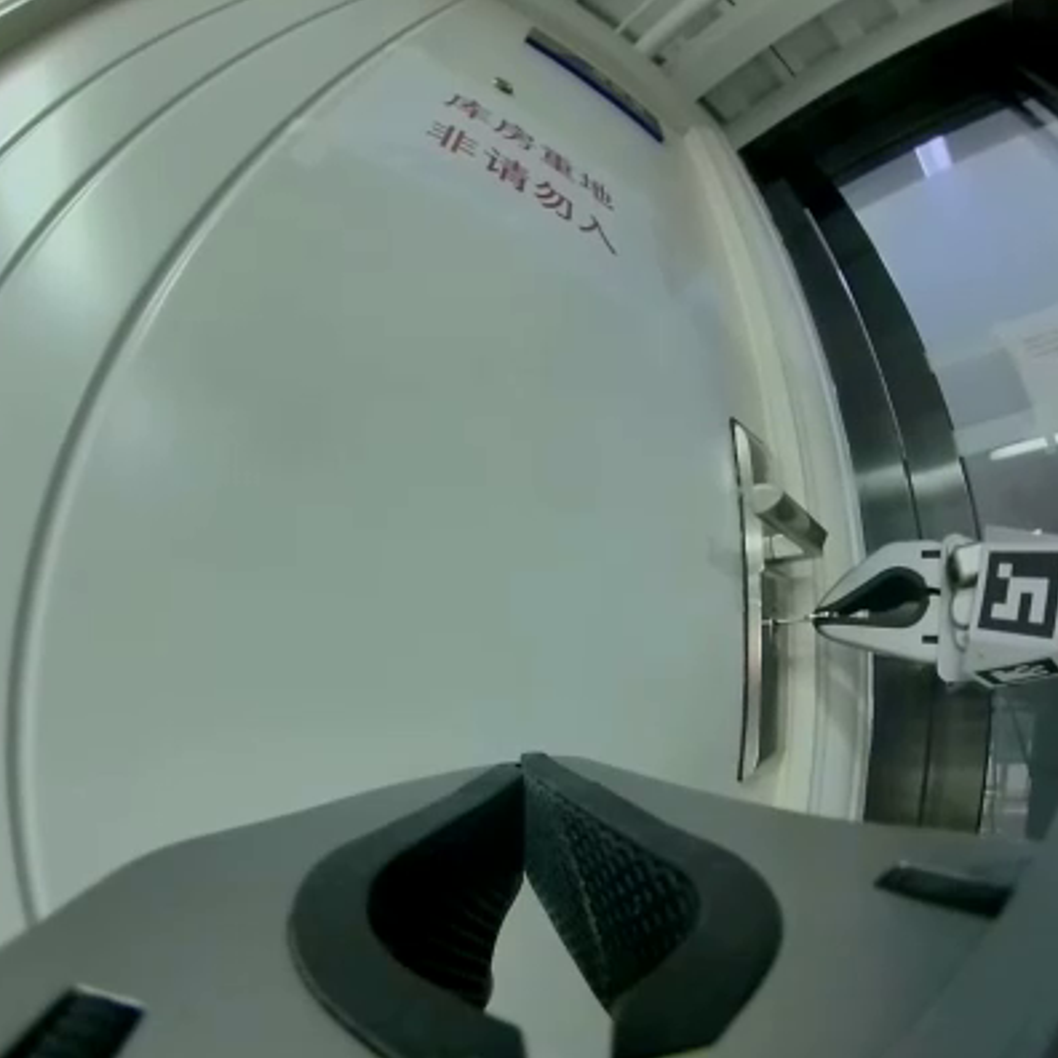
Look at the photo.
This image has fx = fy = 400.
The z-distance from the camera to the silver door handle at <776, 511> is 24.3 centimetres.
